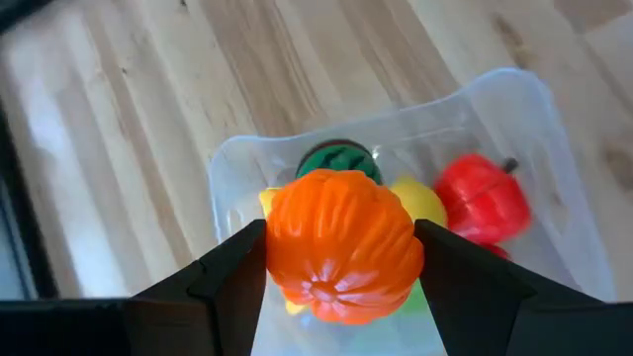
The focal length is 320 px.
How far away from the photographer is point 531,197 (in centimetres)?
23.7

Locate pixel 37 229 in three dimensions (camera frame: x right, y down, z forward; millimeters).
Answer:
(-280, 49, 314)

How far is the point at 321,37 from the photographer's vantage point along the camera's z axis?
0.283 meters

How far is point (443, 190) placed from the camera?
0.200m

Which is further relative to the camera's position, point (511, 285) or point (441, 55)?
point (441, 55)

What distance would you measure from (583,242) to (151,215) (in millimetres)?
351

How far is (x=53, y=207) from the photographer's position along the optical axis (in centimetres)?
31.6

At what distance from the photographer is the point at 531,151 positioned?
0.241 metres

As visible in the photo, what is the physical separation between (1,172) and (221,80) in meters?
0.243

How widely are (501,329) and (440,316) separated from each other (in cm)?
2.5

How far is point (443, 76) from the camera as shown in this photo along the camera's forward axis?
10.22 inches

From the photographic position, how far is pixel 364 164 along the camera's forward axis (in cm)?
21.4

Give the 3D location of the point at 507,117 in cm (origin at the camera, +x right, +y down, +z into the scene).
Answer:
(14.6, -4.9, 24.7)

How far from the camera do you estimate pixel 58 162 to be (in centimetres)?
32.1

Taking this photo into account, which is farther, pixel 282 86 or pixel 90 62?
pixel 90 62

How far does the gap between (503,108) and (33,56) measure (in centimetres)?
47.0

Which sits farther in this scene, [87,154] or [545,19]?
[87,154]

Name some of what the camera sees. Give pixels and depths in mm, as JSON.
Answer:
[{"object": "orange pumpkin", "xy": [341, 245], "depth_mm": 87}]
